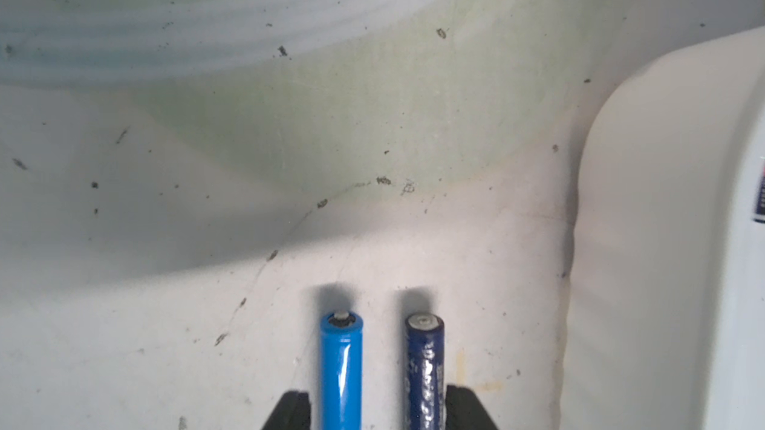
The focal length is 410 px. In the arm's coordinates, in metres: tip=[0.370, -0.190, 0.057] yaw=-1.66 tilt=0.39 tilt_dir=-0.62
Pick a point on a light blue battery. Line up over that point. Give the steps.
Light blue battery: pixel (343, 324)
Where the gripper would land: (355, 313)
Error right in the image ≈ -0.005 m
Error up in the image ≈ -0.002 m
Image right, in the arm's axes = (cos(yaw), sin(yaw)) = (cos(-1.66), sin(-1.66)) = (-0.089, -0.996)
Image up, in the arm's axes = (-sin(yaw), cos(yaw)) = (0.996, -0.089)
Move = error right * image right + error up * image up = -0.005 * (-0.089, -0.996) + (-0.002) * (0.996, -0.089) = (-0.002, 0.005) m
Target = tip + move = (0.370, -0.190) + (-0.002, 0.005) = (0.368, -0.185) m
Distance to move = sqrt((-0.002)^2 + 0.005^2) = 0.005 m
Lined up before moving (within 0.02 m)? 0.005 < 0.02, so yes
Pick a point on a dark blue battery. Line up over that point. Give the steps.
Dark blue battery: pixel (423, 324)
Where the gripper would land: (355, 313)
Error right in the image ≈ 0.023 m
Error up in the image ≈ -0.006 m
Image right, in the arm's axes = (cos(yaw), sin(yaw)) = (cos(-1.66), sin(-1.66)) = (-0.089, -0.996)
Image up, in the arm's axes = (-sin(yaw), cos(yaw)) = (0.996, -0.089)
Move = error right * image right + error up * image up = 0.023 * (-0.089, -0.996) + (-0.006) * (0.996, -0.089) = (-0.008, -0.022) m
Target = tip + move = (0.370, -0.190) + (-0.008, -0.022) = (0.362, -0.212) m
Distance to move = sqrt((-0.008)^2 + (-0.022)^2) = 0.023 m
Lined up before moving (within 0.02 m)? 0.023 >= 0.02, so no
